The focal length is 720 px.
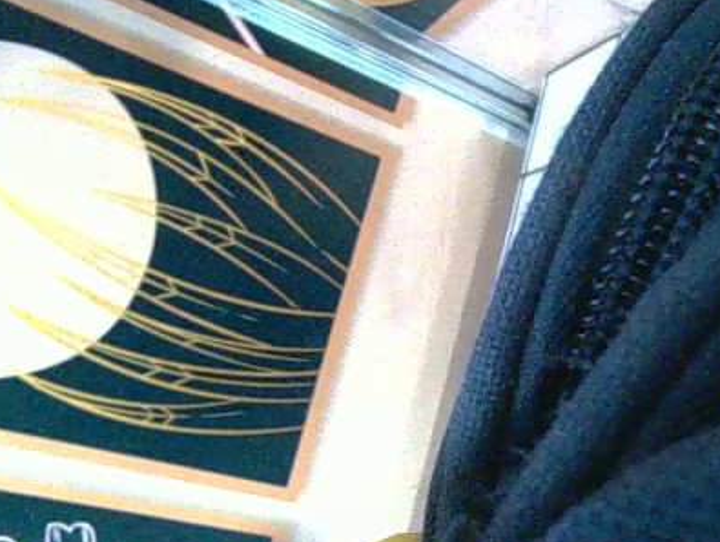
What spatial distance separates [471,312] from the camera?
67.6 cm

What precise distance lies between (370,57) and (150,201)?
0.755ft

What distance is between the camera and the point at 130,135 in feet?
1.982

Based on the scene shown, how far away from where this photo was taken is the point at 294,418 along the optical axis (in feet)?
2.059

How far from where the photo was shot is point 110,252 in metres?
0.592

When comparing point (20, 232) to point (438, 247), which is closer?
point (20, 232)

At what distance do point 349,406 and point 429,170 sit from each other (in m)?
0.233

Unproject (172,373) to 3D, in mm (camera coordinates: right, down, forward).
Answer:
(-150, 83, 599)

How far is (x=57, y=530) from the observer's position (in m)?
0.562

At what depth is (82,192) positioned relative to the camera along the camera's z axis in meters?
0.589

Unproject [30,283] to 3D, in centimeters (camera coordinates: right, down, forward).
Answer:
(-24.6, 1.1, 57.1)

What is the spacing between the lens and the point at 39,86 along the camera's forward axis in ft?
1.917

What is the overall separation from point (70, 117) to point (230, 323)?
0.657 ft

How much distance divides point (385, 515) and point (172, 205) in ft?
1.075

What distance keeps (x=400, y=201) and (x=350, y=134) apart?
7.5cm

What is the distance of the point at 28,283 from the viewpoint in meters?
0.571

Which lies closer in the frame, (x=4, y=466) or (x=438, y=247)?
(x=4, y=466)

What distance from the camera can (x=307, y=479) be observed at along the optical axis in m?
0.627

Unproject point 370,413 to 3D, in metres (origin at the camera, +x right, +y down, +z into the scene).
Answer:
(0.011, 0.129, 0.650)

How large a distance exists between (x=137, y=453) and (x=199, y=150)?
0.820ft

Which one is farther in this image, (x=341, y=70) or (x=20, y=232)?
(x=341, y=70)
